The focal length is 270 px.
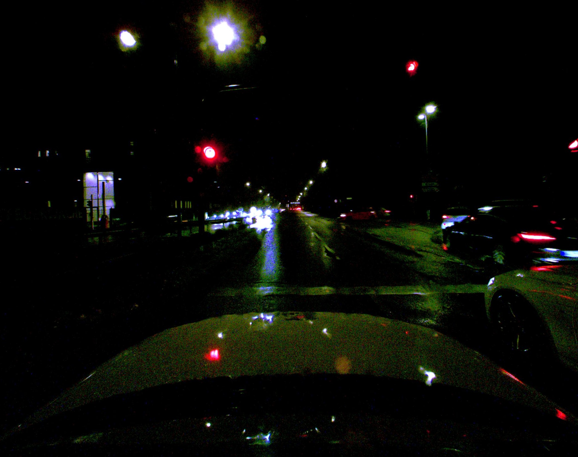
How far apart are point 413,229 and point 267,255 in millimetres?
12358

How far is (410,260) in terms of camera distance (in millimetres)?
7974

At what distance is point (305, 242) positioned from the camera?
12348 millimetres

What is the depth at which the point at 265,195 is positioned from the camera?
41888mm

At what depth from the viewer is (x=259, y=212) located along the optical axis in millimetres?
50129

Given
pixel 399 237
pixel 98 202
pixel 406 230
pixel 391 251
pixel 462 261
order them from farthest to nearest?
pixel 98 202 > pixel 406 230 > pixel 399 237 > pixel 391 251 > pixel 462 261

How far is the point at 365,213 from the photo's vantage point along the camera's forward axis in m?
27.6

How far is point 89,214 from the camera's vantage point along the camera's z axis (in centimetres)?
3307

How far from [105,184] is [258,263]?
28166 millimetres

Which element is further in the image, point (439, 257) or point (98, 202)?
point (98, 202)

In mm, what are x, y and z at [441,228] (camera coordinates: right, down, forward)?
(8594, -39, 15328)

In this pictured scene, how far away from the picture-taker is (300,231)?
17.9m

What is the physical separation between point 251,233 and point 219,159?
6.64 meters

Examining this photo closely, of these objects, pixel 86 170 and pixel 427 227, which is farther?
pixel 86 170

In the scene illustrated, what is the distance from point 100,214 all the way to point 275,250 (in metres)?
33.9

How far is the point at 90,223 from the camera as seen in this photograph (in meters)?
27.2

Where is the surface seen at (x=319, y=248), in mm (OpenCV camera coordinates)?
(1214, 750, 10716)

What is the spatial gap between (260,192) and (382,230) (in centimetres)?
2691

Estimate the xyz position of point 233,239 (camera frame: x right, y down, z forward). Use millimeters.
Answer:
(-2366, 449, 11918)

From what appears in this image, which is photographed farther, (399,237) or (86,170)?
(86,170)

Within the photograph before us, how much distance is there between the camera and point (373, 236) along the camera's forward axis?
1387cm

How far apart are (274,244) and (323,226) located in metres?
10.1

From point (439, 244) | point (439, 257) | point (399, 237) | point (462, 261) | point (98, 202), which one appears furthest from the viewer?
point (98, 202)
